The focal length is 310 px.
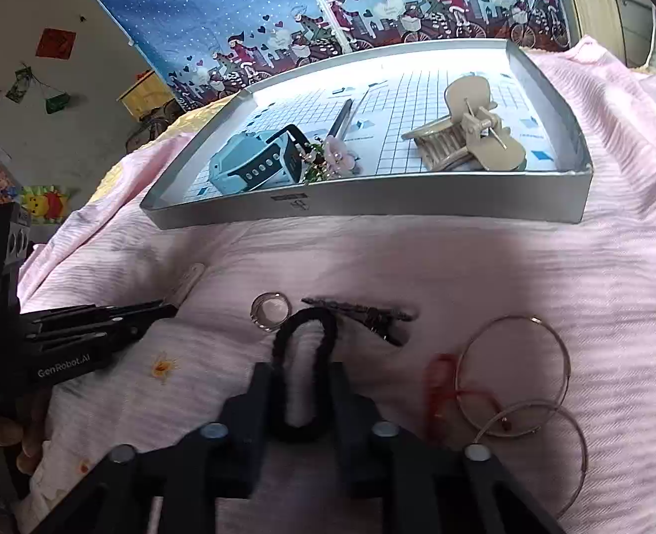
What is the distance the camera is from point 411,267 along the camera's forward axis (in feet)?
0.442

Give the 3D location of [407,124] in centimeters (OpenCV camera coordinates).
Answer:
(6.3, -11.1, 21.5)

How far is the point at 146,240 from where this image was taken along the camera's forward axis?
26.1cm

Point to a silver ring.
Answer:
(269, 311)

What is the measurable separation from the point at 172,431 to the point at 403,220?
14.5 cm

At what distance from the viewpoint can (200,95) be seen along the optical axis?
3.370 feet

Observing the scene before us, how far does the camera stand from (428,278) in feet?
0.418

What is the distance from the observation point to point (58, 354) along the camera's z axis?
101mm

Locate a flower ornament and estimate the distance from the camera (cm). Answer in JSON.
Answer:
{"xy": [337, 157], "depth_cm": 17.5}

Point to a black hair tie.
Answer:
(302, 346)

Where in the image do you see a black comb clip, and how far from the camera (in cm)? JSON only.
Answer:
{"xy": [360, 313], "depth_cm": 13.0}

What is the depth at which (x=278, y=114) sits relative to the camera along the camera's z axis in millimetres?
323

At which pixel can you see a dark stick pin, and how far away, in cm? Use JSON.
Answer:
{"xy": [341, 119], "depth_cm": 25.7}

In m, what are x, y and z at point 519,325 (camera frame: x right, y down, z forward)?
(0.072, 0.020, 0.097)

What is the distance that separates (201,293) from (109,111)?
253.8 centimetres

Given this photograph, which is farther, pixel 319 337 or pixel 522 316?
pixel 319 337

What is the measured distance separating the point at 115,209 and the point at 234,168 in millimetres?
236

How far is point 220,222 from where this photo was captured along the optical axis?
0.223 meters

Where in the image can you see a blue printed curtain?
[352, 1]

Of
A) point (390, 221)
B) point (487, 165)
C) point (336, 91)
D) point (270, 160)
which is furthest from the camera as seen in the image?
point (336, 91)

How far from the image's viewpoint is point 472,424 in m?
0.081

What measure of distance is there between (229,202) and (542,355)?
196 millimetres
